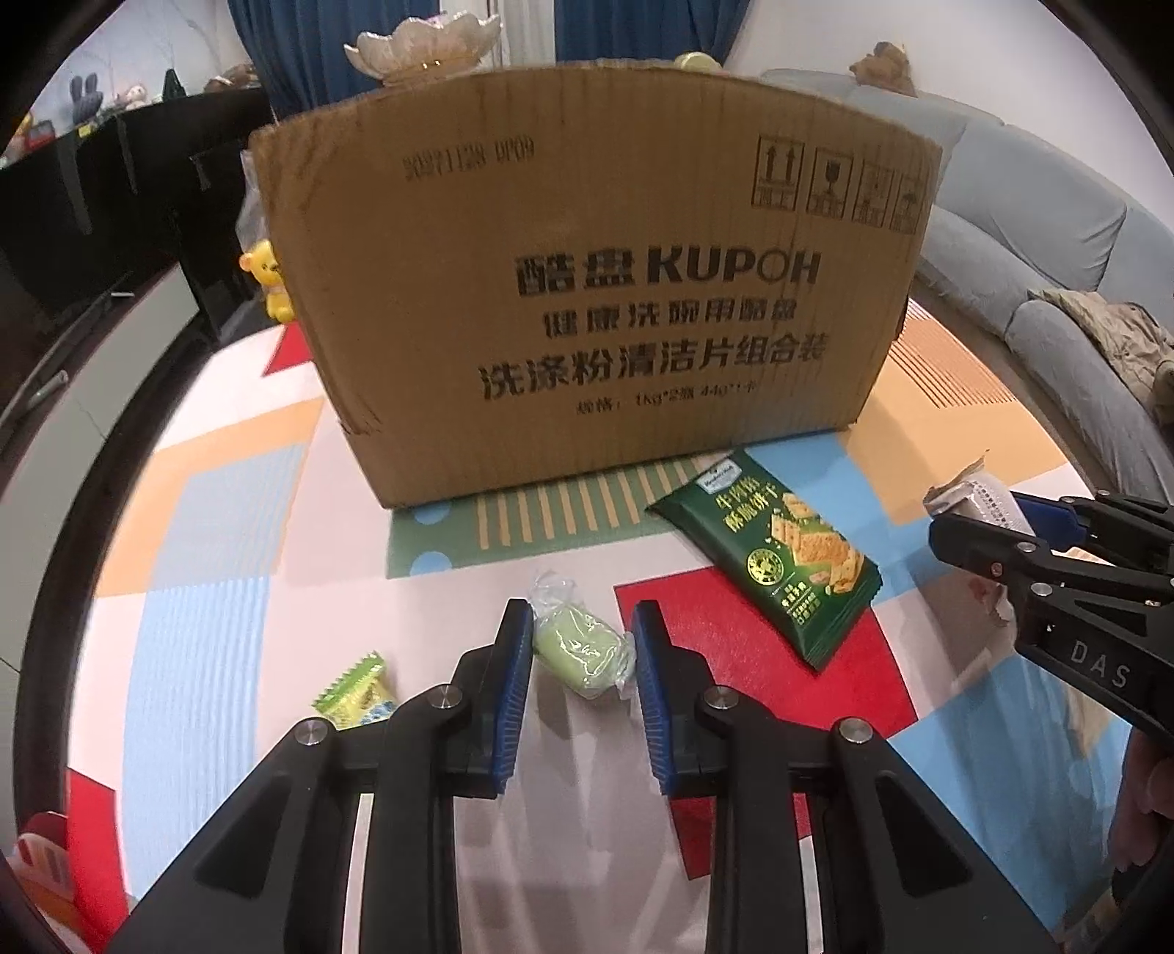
Any idea how far the brown cardboard box at pixel (560, 269) is from the dark green chip packet at pixel (808, 581), in cm? Answer in JSON.
Answer:
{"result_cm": 13.1}
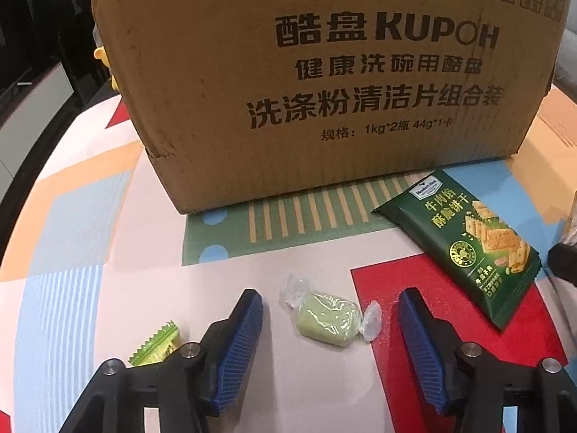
Any idea how far the brown cardboard box at pixel (284, 46) is from the dark green chip packet at pixel (456, 231), in cm? Answer in JSON.
Answer:
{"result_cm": 11.3}
